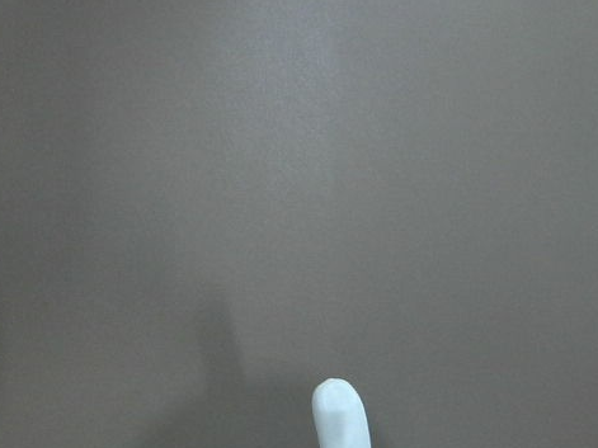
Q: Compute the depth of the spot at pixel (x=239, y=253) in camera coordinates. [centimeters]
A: Maybe 26.4 centimeters.
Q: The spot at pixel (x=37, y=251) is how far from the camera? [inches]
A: It's 9.3 inches away.
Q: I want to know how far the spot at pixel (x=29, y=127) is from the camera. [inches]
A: 9.7 inches or so.
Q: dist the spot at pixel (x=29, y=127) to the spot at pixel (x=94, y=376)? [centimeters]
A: About 10.7 centimeters, straight-line.
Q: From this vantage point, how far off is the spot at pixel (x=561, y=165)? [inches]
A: 13.5 inches or so.
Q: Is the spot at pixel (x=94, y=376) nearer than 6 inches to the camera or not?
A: No
